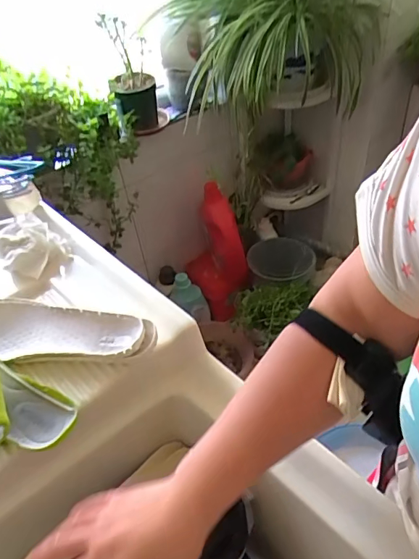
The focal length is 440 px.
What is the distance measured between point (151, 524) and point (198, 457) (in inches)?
2.32

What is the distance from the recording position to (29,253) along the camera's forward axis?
618 mm

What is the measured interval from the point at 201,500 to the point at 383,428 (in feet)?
0.525

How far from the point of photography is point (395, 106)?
5.038 ft

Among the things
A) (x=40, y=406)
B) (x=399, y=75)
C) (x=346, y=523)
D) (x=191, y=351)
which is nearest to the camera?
(x=346, y=523)

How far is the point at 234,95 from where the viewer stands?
1.331m

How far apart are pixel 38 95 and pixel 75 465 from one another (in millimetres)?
970

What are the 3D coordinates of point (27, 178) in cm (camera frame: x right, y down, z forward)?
(-26.7, -14.5, 70.0)

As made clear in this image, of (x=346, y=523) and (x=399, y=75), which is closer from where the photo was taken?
(x=346, y=523)

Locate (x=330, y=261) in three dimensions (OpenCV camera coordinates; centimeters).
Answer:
(54.7, -8.0, 197.8)

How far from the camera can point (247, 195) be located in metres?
1.767

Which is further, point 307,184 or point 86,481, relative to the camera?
point 307,184

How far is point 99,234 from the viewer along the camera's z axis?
1.462m

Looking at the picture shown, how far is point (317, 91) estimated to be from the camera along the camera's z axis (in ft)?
5.065

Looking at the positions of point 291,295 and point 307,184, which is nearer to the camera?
point 291,295

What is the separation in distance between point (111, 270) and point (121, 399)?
18.9 cm

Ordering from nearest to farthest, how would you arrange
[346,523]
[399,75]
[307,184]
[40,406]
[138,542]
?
1. [138,542]
2. [346,523]
3. [40,406]
4. [399,75]
5. [307,184]

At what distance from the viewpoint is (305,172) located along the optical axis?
181.8cm

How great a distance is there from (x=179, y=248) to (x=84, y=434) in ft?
4.411

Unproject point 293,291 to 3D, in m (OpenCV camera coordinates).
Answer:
(0.294, 0.044, 1.528)

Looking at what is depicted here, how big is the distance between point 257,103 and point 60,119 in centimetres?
54.5

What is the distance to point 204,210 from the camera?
1.623 metres

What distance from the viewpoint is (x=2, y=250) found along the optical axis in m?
0.637
